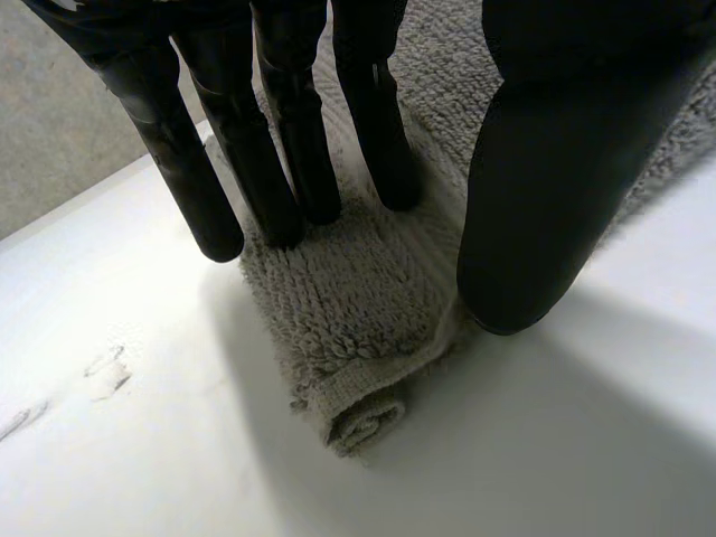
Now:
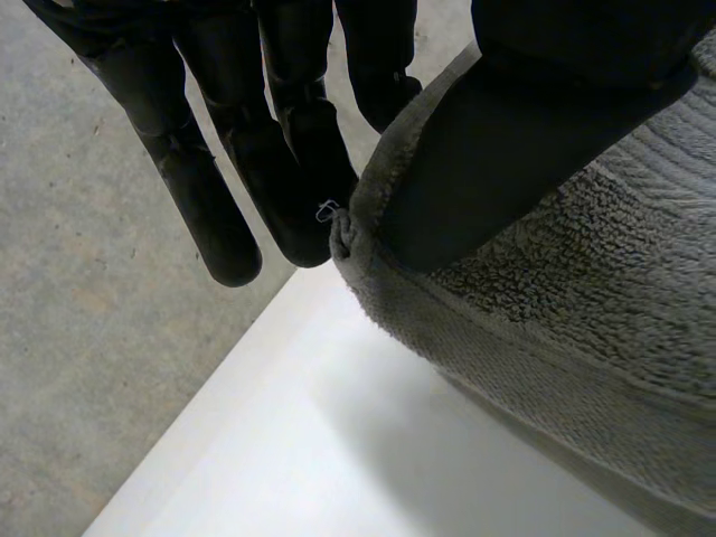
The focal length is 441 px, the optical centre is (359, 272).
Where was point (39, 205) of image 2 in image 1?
out of view
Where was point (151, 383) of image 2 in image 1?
[45, 175]
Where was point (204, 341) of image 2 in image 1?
[99, 158]
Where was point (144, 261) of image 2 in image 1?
[59, 72]
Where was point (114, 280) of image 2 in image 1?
[28, 78]
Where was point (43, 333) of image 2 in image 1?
out of view
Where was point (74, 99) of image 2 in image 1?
out of view
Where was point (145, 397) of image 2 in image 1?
[38, 185]
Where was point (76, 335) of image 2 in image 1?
out of view
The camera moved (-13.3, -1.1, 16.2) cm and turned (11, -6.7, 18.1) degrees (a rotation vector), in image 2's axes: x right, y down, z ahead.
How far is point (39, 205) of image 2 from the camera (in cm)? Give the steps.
Match in image 1: out of view, so can't triangulate
Depth: about 46.2 cm
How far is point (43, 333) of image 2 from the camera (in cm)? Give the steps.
Match in image 1: out of view, so can't triangulate
Depth: about 47.5 cm
